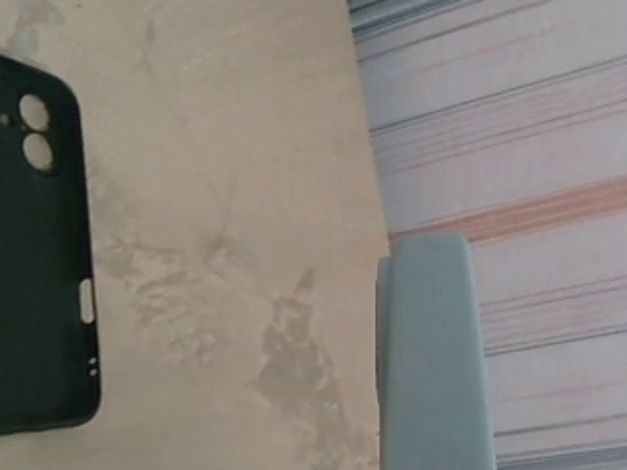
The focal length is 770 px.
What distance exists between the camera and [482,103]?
2.360ft

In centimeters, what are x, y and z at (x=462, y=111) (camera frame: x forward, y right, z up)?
(72.8, 14.3, 11.8)

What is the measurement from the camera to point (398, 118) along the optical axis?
0.758 meters

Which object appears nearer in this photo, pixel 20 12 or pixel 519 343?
pixel 20 12

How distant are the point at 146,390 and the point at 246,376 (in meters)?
0.084

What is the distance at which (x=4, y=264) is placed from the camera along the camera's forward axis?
1.031ft

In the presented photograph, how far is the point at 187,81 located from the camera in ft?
1.517

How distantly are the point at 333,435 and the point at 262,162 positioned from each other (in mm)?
189

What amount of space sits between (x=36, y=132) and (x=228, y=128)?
6.21 inches

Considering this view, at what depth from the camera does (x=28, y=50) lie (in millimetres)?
360

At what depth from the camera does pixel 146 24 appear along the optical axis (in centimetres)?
44.1

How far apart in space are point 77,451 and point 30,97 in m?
0.152

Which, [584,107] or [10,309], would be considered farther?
[584,107]

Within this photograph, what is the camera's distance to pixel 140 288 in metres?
0.386

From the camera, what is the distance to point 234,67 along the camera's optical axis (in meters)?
0.515

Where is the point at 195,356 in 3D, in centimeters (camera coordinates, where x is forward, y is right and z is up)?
(41.0, -6.0, -6.4)

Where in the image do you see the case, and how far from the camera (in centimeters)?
(10, 268), 31.6 centimeters

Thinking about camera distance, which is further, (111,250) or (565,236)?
(565,236)
